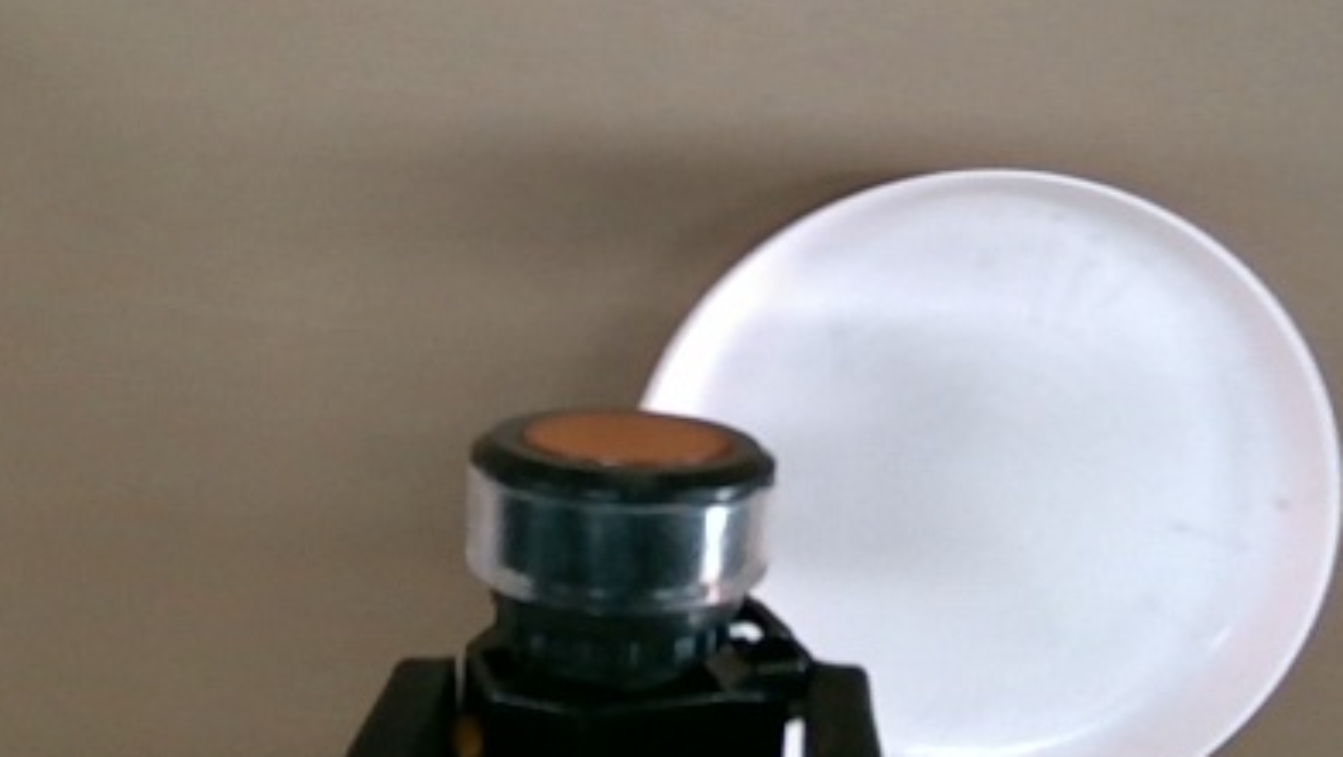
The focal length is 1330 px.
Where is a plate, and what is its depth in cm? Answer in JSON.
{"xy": [1039, 409], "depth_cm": 35.4}
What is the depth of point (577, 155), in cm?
35.0
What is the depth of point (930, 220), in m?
0.34
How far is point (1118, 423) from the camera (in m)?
0.35
